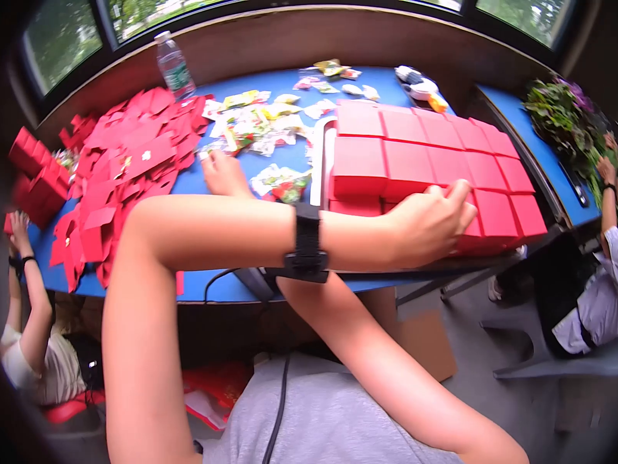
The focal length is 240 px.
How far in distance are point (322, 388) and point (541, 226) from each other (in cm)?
39.9

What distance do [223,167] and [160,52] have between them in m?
0.408

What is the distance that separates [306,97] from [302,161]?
8.15 inches

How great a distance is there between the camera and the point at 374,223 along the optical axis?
0.662 ft

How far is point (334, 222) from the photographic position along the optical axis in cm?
19.5

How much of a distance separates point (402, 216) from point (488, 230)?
148 mm

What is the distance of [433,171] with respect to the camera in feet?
0.916

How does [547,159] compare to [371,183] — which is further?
[547,159]

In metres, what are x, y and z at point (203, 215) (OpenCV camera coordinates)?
(-0.080, -0.011, 0.168)

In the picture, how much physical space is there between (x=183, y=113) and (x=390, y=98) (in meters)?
0.504

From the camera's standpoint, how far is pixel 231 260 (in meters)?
0.178

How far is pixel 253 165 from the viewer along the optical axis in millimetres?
412

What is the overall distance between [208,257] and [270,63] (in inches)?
24.38

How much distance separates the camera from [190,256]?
16.9 cm

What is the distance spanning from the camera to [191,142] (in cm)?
42.3

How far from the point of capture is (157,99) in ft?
1.664

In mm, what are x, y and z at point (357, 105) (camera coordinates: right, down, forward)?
(72, -197, 332)

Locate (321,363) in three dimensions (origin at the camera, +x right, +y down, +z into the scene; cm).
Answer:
(1.7, 24.0, 38.6)

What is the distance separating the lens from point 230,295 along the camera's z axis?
12.37 inches
